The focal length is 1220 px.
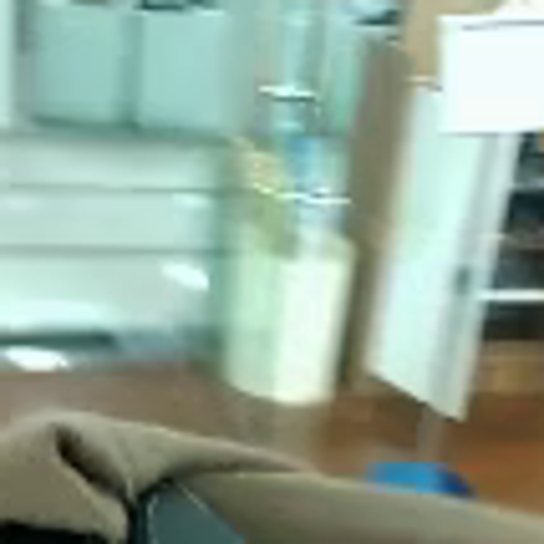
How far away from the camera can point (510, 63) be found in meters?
2.10

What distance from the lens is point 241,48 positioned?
9.262 feet

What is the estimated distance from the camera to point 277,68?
2.84 m

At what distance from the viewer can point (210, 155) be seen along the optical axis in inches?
113.53

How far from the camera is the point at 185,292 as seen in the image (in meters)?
2.97

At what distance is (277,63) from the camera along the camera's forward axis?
111.73 inches

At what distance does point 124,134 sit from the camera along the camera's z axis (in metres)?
2.81

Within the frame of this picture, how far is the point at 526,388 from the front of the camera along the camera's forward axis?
3.01 metres
